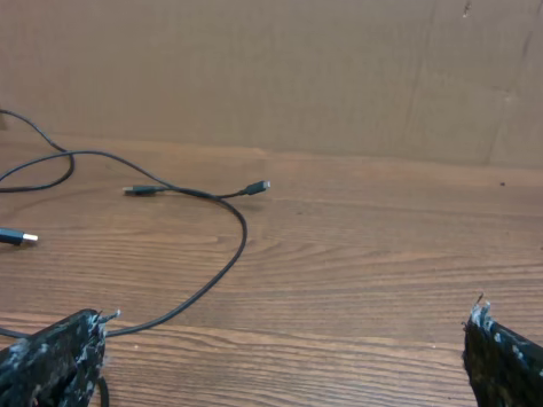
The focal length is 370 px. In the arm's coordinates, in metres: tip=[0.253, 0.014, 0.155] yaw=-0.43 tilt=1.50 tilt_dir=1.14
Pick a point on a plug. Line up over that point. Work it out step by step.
Plug: at (12, 236)
Going straight down, the gripper lands: below the image
Error right in the image ≈ -0.260 m
Error up in the image ≈ 0.224 m
Image right, in the arm's axes = (cos(yaw), sin(yaw)) = (cos(-0.43), sin(-0.43)) = (0.909, -0.417)
Image up, in the arm's axes = (-sin(yaw), cos(yaw)) = (0.417, 0.909)
Move = error right × image right + error up × image up = -0.260 × (0.909, -0.417) + 0.224 × (0.417, 0.909) = (-0.143, 0.312) m
New position = tip + move = (0.253, 0.014) + (-0.143, 0.312) = (0.110, 0.326) m
Distance to move = √((-0.143)² + 0.312²) = 0.343 m
Lined up before the move (within 0.02 m)? 0.343 ≥ 0.02, so no
